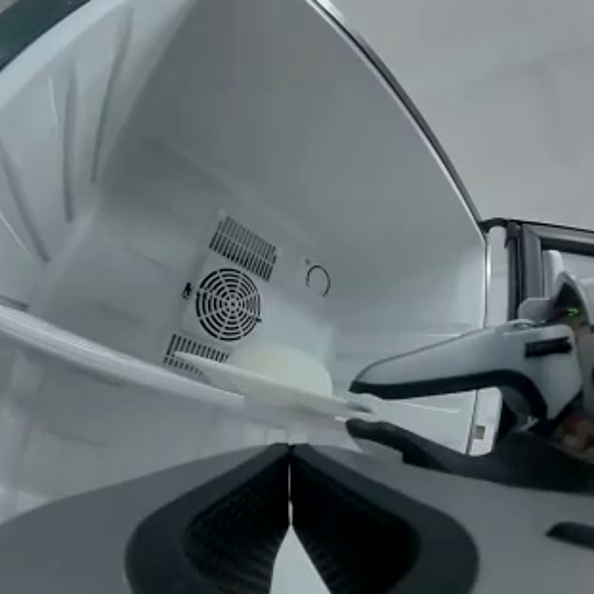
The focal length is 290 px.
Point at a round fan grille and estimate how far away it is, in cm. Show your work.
Pixel: (230, 302)
Opposite edges: (228, 268), (228, 340)
Size in pixels = 340 − 268 = 72 px
Physical size ≈ 8.2 cm
Distance from the camera = focal length × physical size / size in pixels = 290 × 8.2 / 72 = 33.0 cm
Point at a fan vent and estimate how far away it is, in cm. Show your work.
Pixel: (239, 245)
Opposite edges: (216, 231), (274, 264)
Size in pixels = √((274 − 216)² + (264 − 231)²) = 67 px
Physical size ≈ 8.2 cm
Distance from the camera = focal length × physical size / size in pixels = 290 × 8.2 / 67 = 35.5 cm
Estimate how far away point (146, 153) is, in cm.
26.8
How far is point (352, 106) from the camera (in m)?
0.20
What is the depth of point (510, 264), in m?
0.26
